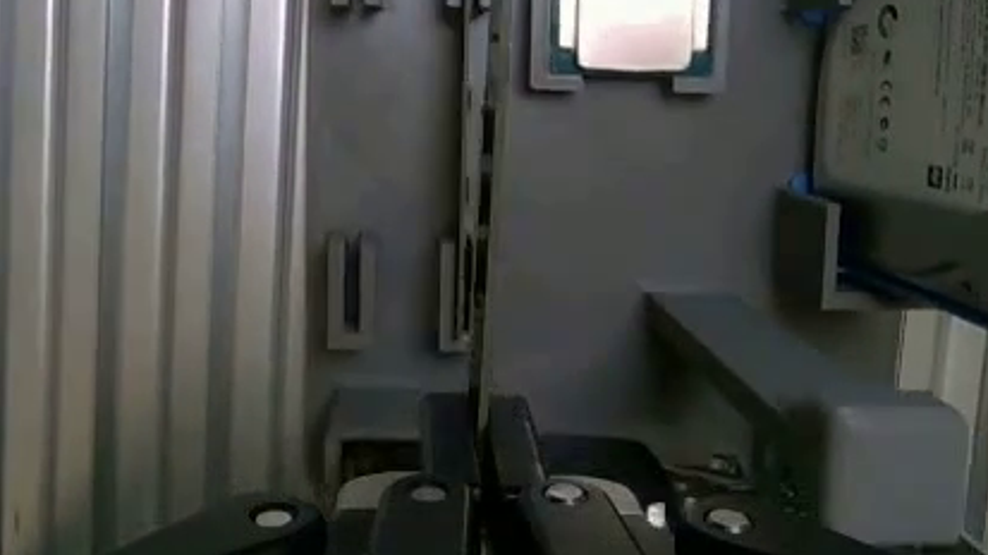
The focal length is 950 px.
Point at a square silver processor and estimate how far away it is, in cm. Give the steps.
Pixel: (627, 8)
Edges: (560, 5), (694, 5)
Span in pixels = 694 − 560 = 134 px
Real span ≈ 4.3 cm
Depth = focal length × real span / span in pixels = 950 × 4.3 / 134 = 30.5 cm
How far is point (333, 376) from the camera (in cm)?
32.6
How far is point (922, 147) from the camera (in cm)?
25.6
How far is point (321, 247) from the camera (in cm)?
32.4
